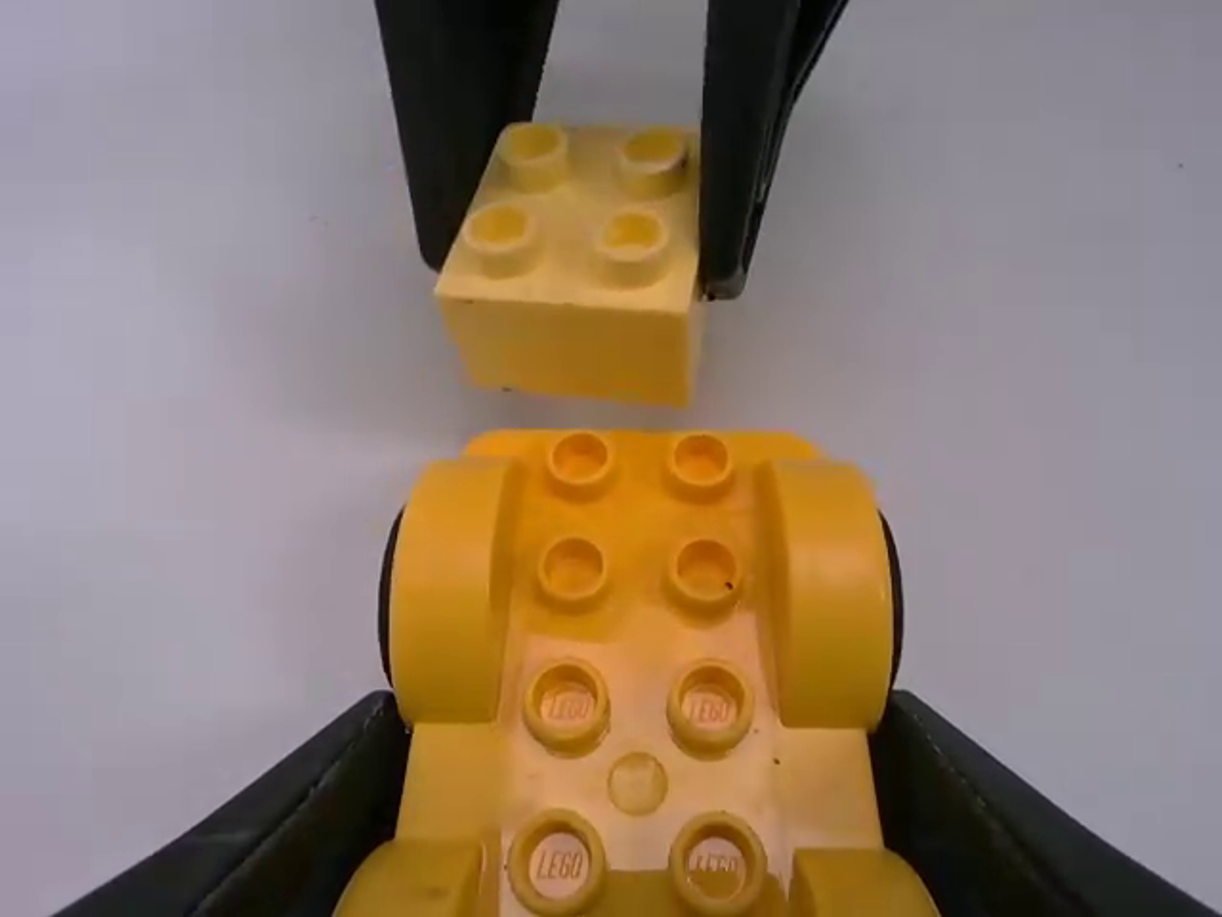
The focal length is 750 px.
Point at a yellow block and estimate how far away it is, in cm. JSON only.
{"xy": [566, 285], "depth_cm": 9.4}
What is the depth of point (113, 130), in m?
0.180
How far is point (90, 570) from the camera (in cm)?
11.6
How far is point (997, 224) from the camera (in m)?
0.159
